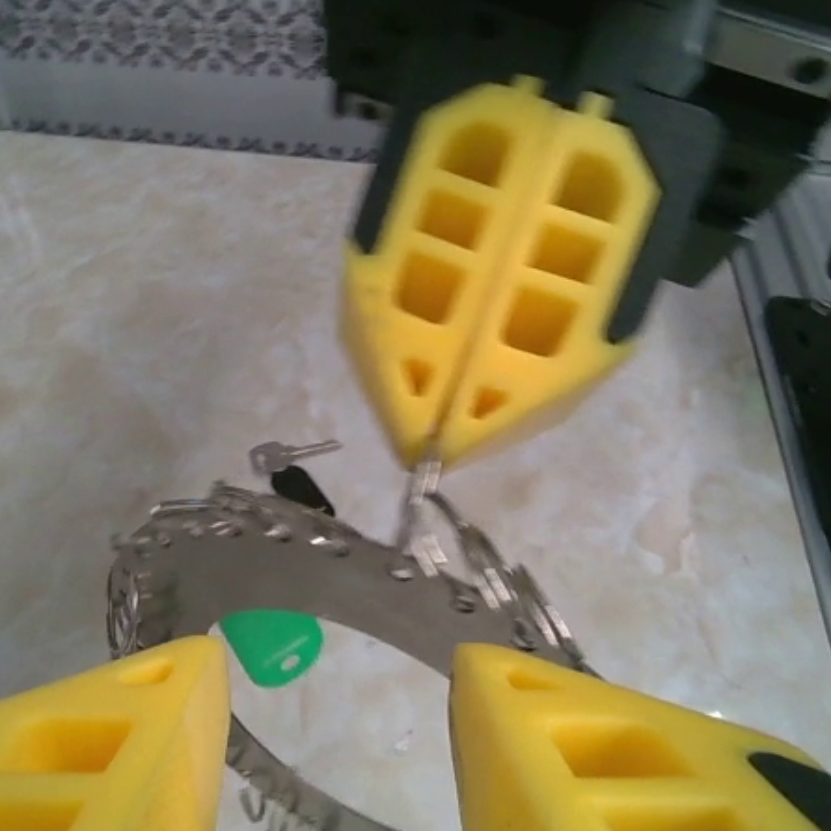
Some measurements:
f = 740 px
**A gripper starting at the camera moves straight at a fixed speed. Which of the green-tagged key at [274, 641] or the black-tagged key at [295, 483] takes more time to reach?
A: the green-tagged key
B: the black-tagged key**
B

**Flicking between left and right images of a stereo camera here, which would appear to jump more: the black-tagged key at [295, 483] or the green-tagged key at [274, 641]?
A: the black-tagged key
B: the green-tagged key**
B

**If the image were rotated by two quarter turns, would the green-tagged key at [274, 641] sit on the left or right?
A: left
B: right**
B

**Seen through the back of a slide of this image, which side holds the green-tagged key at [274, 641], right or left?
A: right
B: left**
A

